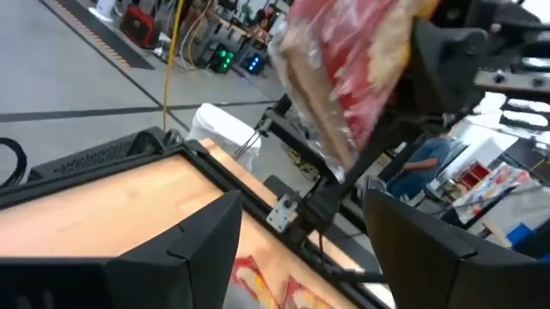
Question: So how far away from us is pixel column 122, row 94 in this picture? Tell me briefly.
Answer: Depth: 2.5 meters.

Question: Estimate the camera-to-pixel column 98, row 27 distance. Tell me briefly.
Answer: About 3.4 meters from the camera.

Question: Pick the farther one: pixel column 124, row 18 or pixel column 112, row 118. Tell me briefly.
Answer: Pixel column 124, row 18 is the more distant one.

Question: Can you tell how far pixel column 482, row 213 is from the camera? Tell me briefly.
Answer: The depth is 3.9 meters.

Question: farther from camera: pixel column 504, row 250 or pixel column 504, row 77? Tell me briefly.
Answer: Pixel column 504, row 77 sits farther back.

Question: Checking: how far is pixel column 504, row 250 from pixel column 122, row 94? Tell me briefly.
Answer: Roughly 2.9 meters in a straight line.

